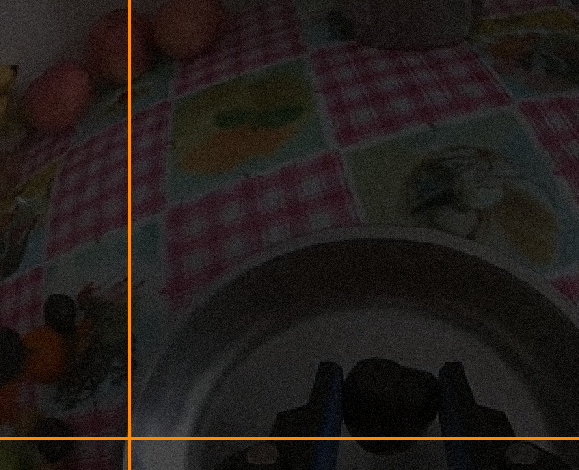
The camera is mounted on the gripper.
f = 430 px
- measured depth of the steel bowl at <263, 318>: 8.3 inches
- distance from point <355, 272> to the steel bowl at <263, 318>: 2.0 inches
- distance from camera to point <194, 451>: 7.5 inches
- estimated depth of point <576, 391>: 5.5 inches
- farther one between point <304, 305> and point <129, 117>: point <129, 117>
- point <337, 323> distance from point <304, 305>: 0.7 inches
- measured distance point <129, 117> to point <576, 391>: 15.4 inches
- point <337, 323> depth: 8.1 inches
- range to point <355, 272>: 7.9 inches
